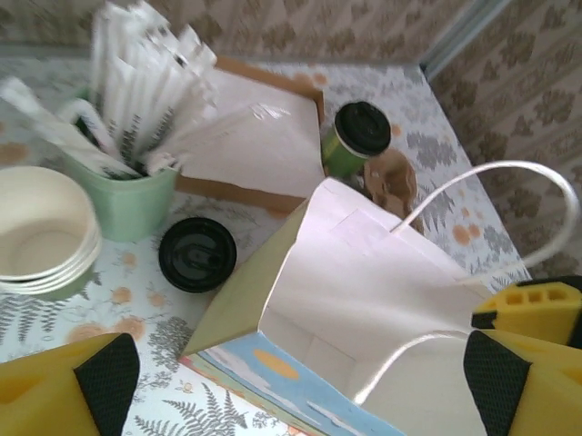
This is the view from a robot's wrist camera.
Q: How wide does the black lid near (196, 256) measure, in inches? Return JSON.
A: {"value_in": 3.5}
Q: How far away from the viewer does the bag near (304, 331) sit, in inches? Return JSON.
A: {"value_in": 17.9}
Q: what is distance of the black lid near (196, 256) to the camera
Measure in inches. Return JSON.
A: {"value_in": 17.0}
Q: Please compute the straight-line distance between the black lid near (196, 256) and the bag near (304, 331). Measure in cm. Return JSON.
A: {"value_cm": 16.6}
